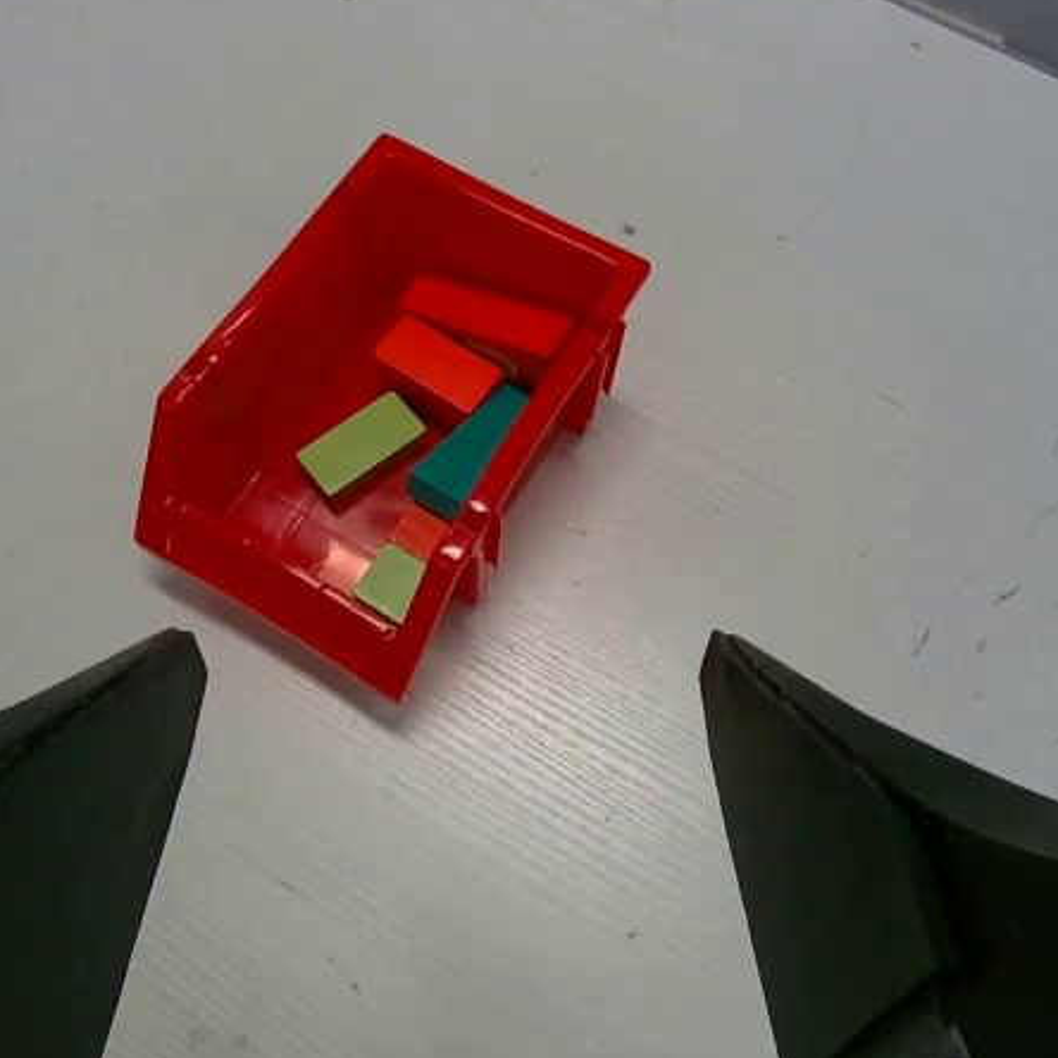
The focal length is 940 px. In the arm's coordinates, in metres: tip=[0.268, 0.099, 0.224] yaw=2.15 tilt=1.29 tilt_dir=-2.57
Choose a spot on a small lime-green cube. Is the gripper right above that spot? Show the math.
Small lime-green cube: pixel (391, 580)
Going straight down, the gripper lands at: (460, 822)
Offset right in the image ≈ -0.027 m
Offset up in the image ≈ 0.083 m
Image right, in the arm's axes = (cos(yaw), sin(yaw)) = (cos(2.15), sin(2.15)) = (-0.547, 0.837)
Image up, in the arm's axes = (-sin(yaw), cos(yaw)) = (-0.837, -0.547)
Move = offset right × image right + offset up × image up = -0.027 × (-0.547, 0.837) + 0.083 × (-0.837, -0.547) = (-0.055, -0.068) m
Goal = tip + move = (0.268, 0.099) + (-0.055, -0.068) = (0.213, 0.031) m
Length of the move = √((-0.055)² + (-0.068)²) = 0.087 m
Lined up (within 0.02 m)? 0.087 ≥ 0.02, so no
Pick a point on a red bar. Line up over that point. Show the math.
Red bar: pixel (484, 318)
Going straight down, the gripper lands at: (460, 822)
Offset right in the image ≈ 0.006 m
Offset up in the image ≈ 0.194 m
Image right, in the arm's axes = (cos(yaw), sin(yaw)) = (cos(2.15), sin(2.15)) = (-0.547, 0.837)
Image up, in the arm's axes = (-sin(yaw), cos(yaw)) = (-0.837, -0.547)
Move = offset right × image right + offset up × image up = 0.006 × (-0.547, 0.837) + 0.194 × (-0.837, -0.547) = (-0.166, -0.101) m
Goal = tip + move = (0.268, 0.099) + (-0.166, -0.101) = (0.102, -0.002) m
Length of the move = √((-0.166)² + (-0.101)²) = 0.194 m
Lined up before the move (within 0.02 m)? 0.194 ≥ 0.02, so no
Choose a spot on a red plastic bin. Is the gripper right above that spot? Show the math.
Red plastic bin: pixel (258, 325)
Going straight down, the gripper lands at: (460, 822)
Offset right in the image ≈ -0.075 m
Offset up in the image ≈ 0.163 m
Image right, in the arm's axes = (cos(yaw), sin(yaw)) = (cos(2.15), sin(2.15)) = (-0.547, 0.837)
Image up, in the arm's axes = (-sin(yaw), cos(yaw)) = (-0.837, -0.547)
Move = offset right × image right + offset up × image up = -0.075 × (-0.547, 0.837) + 0.163 × (-0.837, -0.547) = (-0.095, -0.152) m
Goal = tip + move = (0.268, 0.099) + (-0.095, -0.152) = (0.173, -0.053) m
Length of the move = √((-0.095)² + (-0.152)²) = 0.179 m
Lined up (within 0.02 m)? 0.179 ≥ 0.02, so no
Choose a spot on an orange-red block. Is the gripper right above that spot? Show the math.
Orange-red block: pixel (434, 368)
Going straight down, the gripper lands at: (460, 822)
Offset right in the image ≈ -0.014 m
Offset up in the image ≈ 0.175 m
Image right, in the arm's axes = (cos(yaw), sin(yaw)) = (cos(2.15), sin(2.15)) = (-0.547, 0.837)
Image up, in the arm's axes = (-sin(yaw), cos(yaw)) = (-0.837, -0.547)
Move = offset right × image right + offset up × image up = -0.014 × (-0.547, 0.837) + 0.175 × (-0.837, -0.547) = (-0.139, -0.107) m
Goal = tip + move = (0.268, 0.099) + (-0.139, -0.107) = (0.129, -0.008) m
Length of the move = √((-0.139)² + (-0.107)²) = 0.175 m
Lined up (within 0.02 m)? 0.175 ≥ 0.02, so no
